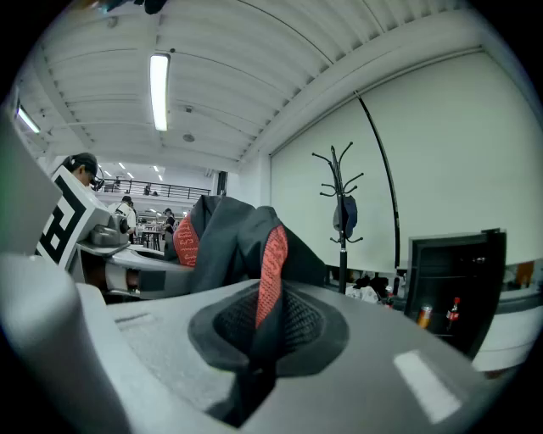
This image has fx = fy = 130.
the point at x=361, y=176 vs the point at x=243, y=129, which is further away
the point at x=243, y=129
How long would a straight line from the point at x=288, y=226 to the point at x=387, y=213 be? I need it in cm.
~122.1 centimeters
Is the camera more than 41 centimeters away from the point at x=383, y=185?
yes
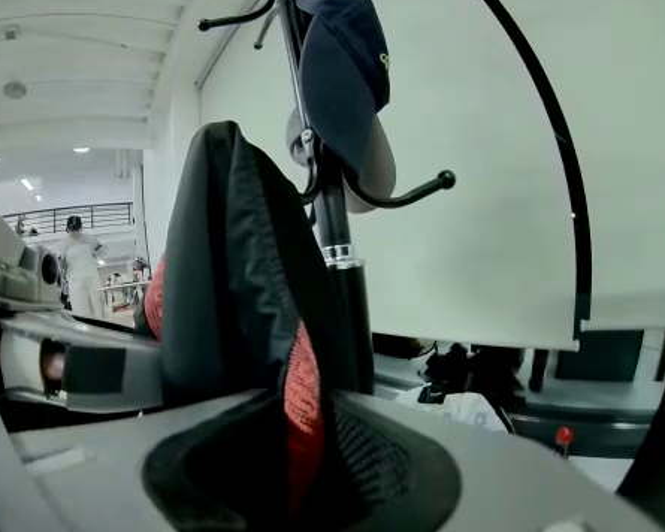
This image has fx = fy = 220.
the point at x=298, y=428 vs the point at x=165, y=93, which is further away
the point at x=165, y=93
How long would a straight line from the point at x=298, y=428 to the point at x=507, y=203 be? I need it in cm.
~52.0 centimeters
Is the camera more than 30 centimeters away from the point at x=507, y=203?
yes
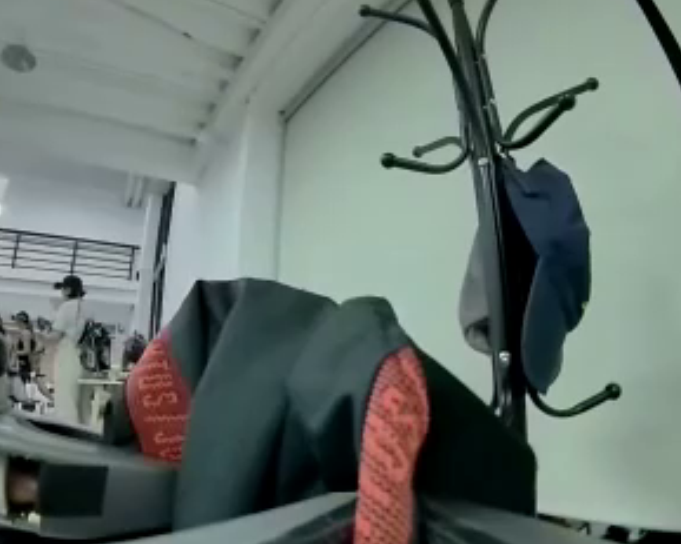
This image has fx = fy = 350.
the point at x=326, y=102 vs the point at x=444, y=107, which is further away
the point at x=326, y=102
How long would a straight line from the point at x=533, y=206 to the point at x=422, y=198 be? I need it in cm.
~73.8 centimeters
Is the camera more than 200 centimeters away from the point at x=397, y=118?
no
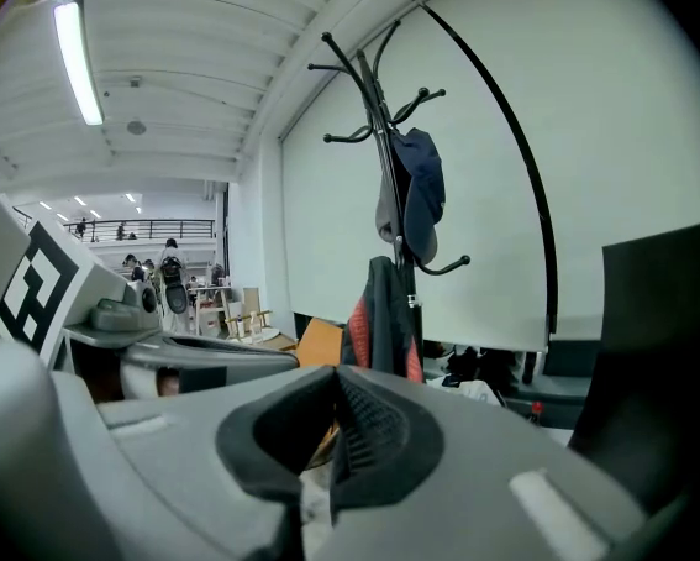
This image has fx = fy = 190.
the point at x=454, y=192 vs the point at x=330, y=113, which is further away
the point at x=330, y=113
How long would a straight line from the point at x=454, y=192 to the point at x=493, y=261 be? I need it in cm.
~27.3 centimeters
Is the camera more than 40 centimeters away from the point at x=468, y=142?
yes
